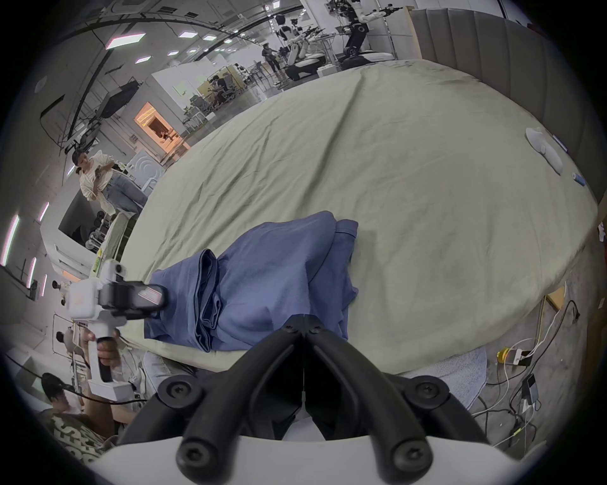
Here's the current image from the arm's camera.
Input: What's the difference between how far the spot at (425, 252) is and how far the spot at (290, 350) is from the camera? Roughly is fine.
Output: approx. 9 cm
Input: Find the real distance, not the image one, between the spot at (323, 186) and the spot at (390, 207). Roughly is fine.
Output: approx. 11 cm
Input: nearer the camera? the spot at (257, 203) or the spot at (323, 186)
Output: the spot at (323, 186)
Input: What's the camera's distance to the spot at (390, 207)? Roughly is fine.
Output: approx. 21 cm
Input: When you look at this picture and think about how far things are from the camera, which would you say is nearer, the spot at (412, 186) or the spot at (375, 172)?
Output: the spot at (412, 186)
